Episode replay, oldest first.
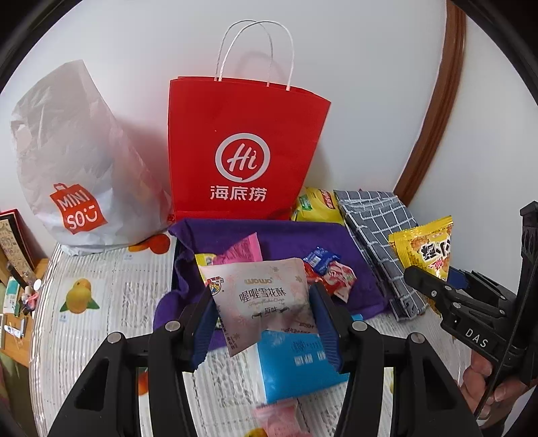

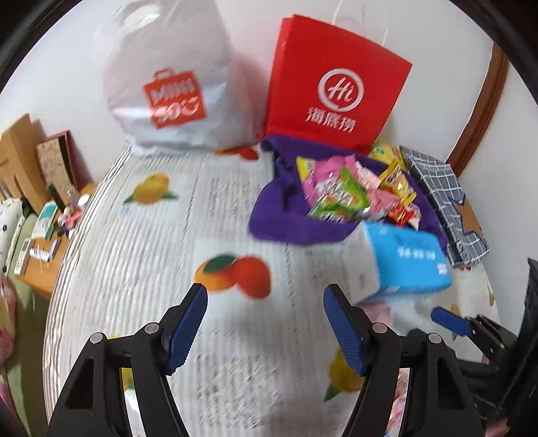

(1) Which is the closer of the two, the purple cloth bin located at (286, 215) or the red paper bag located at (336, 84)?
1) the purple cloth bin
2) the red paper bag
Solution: 1
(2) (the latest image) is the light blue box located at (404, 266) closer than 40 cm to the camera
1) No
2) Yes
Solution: 2
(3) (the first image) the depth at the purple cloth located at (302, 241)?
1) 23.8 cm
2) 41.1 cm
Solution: 2
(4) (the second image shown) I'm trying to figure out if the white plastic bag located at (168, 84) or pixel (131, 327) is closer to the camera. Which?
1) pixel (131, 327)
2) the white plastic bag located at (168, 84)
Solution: 1
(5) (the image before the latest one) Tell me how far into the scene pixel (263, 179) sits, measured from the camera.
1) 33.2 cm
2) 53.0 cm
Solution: 1
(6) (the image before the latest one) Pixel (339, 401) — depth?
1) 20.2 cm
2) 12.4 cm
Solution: 1
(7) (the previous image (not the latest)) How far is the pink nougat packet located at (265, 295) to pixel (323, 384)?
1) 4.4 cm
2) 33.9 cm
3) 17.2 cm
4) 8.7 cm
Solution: 3
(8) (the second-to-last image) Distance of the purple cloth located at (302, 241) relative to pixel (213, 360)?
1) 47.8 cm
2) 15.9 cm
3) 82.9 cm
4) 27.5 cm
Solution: 4
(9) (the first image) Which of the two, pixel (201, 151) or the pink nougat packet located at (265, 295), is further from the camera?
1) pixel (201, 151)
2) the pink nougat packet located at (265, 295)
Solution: 1
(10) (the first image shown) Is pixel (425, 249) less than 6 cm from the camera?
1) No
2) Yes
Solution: 1
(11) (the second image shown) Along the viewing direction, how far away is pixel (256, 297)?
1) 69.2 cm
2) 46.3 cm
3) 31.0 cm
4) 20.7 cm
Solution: 4
